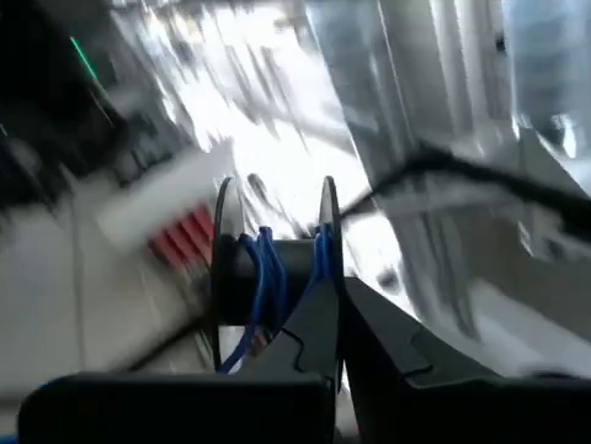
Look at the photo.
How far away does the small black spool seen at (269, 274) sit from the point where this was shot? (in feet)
0.4 feet
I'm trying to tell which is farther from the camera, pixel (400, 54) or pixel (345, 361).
pixel (400, 54)
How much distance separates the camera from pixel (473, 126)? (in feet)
7.7 feet
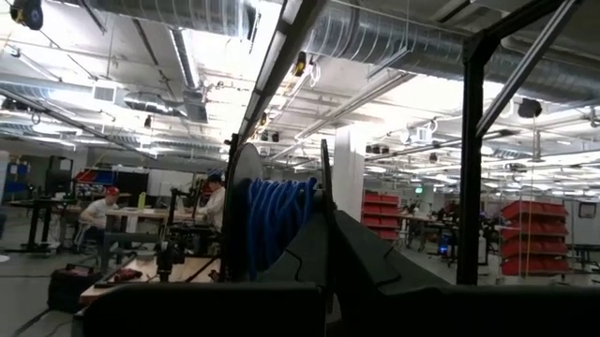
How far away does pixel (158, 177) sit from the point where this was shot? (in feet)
18.4 feet
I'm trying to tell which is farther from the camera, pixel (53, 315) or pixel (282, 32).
pixel (53, 315)
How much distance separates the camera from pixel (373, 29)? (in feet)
8.2 feet
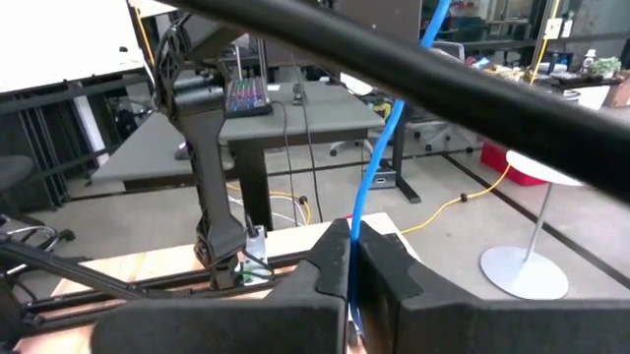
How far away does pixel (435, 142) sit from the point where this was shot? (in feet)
10.5 feet
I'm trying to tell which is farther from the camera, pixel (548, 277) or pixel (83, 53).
pixel (83, 53)
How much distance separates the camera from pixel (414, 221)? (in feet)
6.9 feet
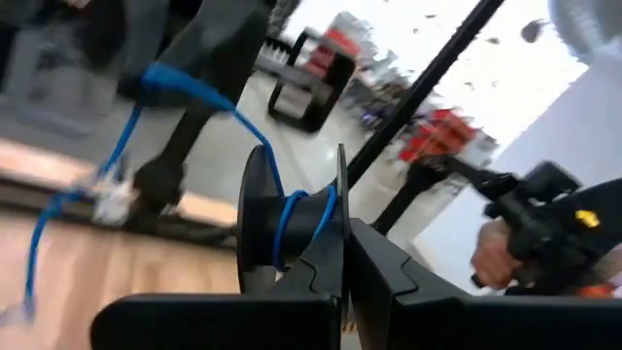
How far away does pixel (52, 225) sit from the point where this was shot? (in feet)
1.7 feet
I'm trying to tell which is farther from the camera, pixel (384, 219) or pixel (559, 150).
pixel (559, 150)
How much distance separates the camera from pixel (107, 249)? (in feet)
1.8 feet
